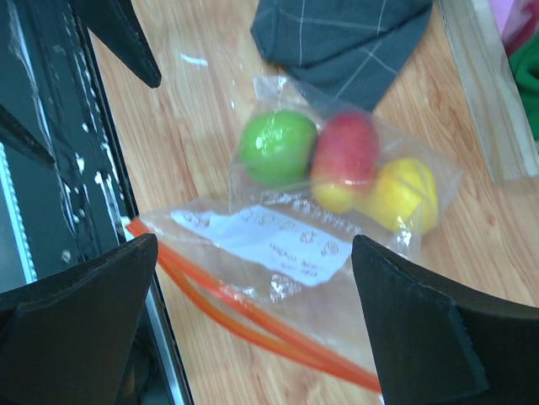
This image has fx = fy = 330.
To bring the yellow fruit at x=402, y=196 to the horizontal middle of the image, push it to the left.
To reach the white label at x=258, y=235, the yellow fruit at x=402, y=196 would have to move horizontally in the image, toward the left.
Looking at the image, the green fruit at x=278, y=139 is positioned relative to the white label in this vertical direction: up.
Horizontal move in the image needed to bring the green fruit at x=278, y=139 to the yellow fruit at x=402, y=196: right.
